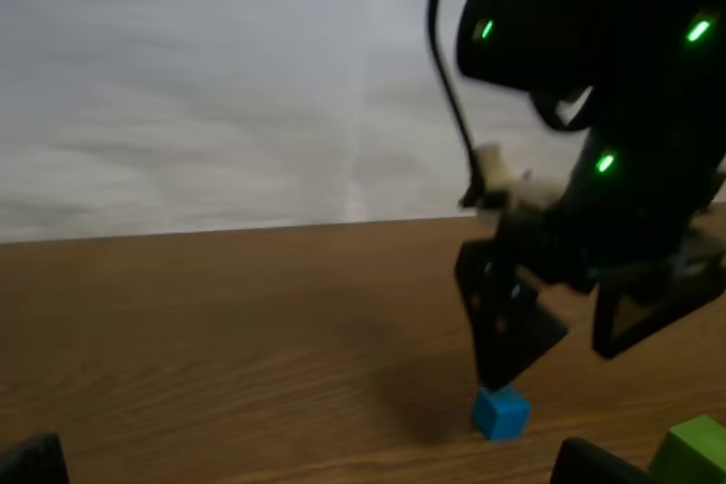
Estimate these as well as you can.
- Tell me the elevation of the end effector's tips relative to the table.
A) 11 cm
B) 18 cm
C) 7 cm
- B
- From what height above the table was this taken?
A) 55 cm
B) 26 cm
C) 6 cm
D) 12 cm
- B
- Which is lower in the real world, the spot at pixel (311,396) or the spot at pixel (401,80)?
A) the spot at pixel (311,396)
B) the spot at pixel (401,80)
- A
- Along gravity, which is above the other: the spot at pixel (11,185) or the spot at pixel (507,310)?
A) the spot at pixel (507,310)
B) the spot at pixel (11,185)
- A
